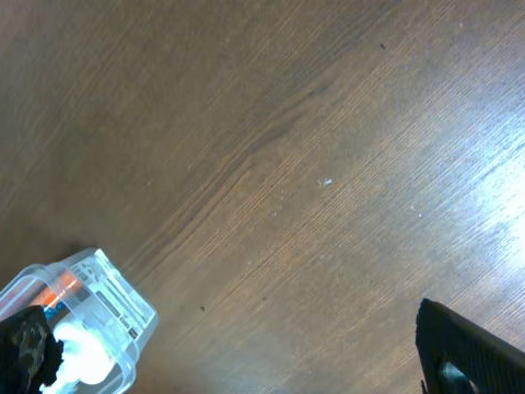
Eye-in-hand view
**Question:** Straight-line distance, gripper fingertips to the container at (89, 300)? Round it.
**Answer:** 10 inches away.

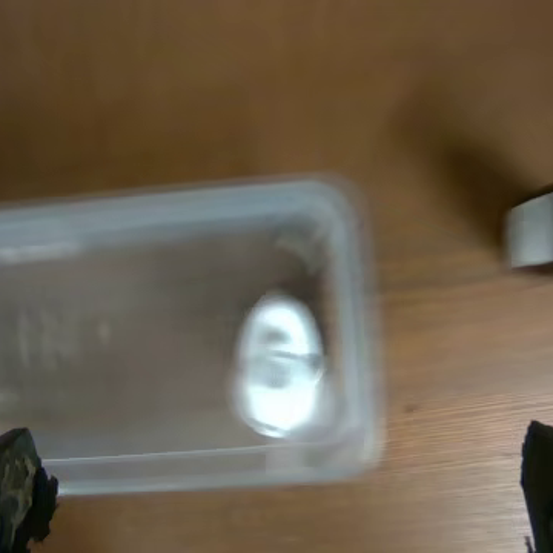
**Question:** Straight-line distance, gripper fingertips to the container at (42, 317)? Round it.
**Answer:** 11 inches away.

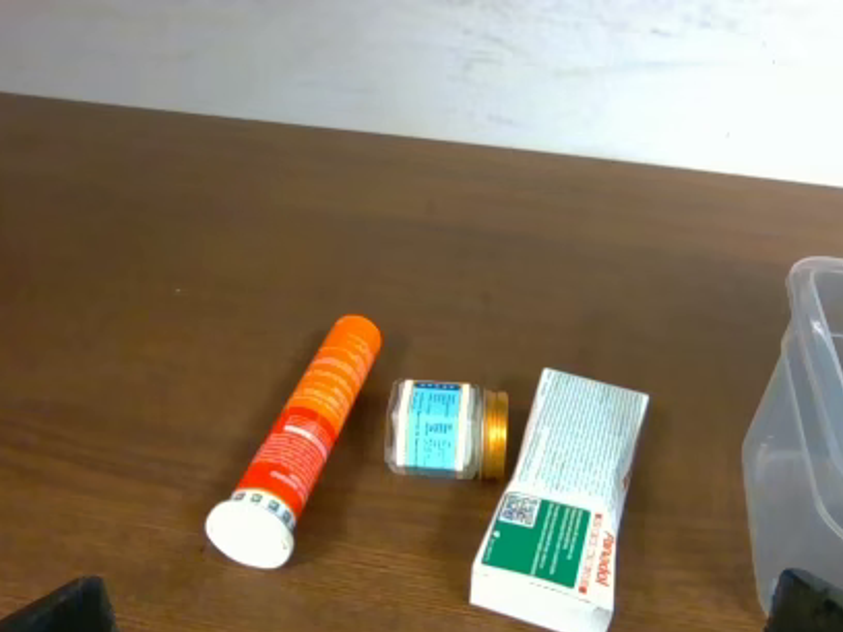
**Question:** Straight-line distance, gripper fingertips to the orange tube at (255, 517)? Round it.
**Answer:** 7 inches away.

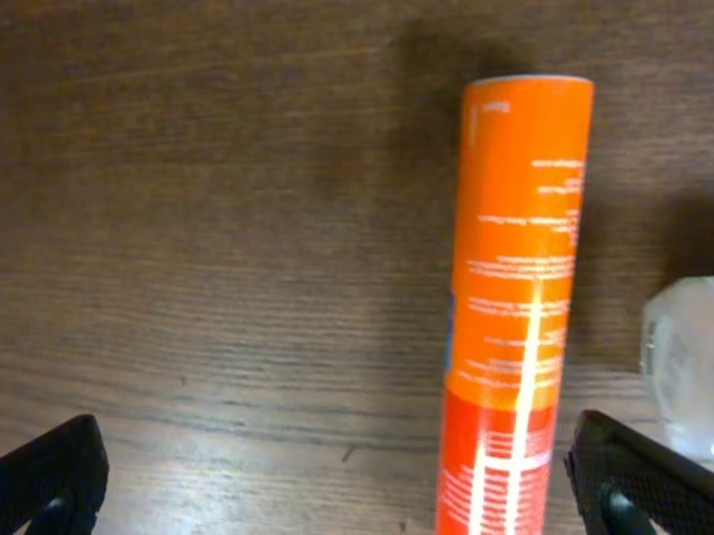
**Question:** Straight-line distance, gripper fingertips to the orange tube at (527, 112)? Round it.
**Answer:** 3 inches away.

